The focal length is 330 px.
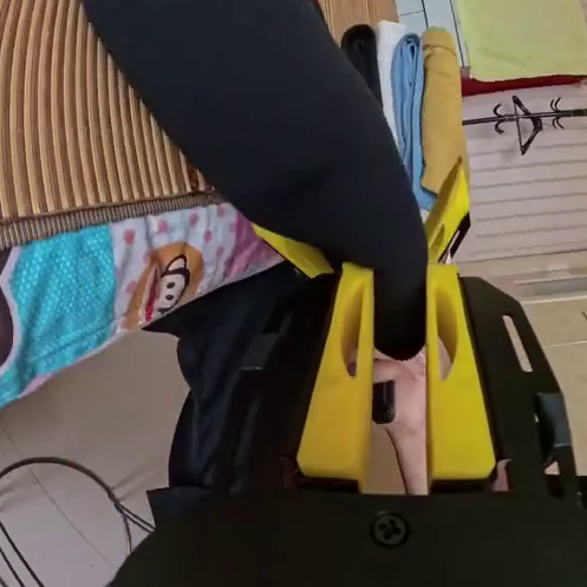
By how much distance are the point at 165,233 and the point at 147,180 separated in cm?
3.9

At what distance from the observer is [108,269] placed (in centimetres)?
20.1

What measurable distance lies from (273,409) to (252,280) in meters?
0.32

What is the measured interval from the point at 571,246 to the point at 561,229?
175mm

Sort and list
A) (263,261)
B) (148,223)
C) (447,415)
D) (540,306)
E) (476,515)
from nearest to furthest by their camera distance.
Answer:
(476,515), (447,415), (148,223), (263,261), (540,306)

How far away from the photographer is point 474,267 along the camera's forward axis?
96.80 inches

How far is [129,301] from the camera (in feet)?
0.76

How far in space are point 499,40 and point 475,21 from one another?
8.62 inches

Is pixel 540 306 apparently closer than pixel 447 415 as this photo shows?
No

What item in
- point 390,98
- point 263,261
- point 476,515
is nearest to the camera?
point 476,515

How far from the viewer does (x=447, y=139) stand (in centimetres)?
55.1

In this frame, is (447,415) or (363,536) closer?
(363,536)

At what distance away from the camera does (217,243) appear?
0.28m

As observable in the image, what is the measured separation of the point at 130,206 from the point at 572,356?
142.5 cm

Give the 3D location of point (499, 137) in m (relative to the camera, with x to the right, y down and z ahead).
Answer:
(1.517, -1.222, 2.045)

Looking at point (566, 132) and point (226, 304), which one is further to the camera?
point (566, 132)

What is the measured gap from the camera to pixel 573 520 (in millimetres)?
36

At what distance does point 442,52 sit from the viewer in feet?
1.62

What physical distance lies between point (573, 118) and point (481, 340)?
2887 mm

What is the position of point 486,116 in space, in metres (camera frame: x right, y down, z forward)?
(1.384, -1.369, 2.009)

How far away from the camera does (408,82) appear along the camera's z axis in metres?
0.54

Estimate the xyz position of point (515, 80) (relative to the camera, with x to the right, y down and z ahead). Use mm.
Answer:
(1444, -1513, 1662)

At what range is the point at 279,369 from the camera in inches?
3.47
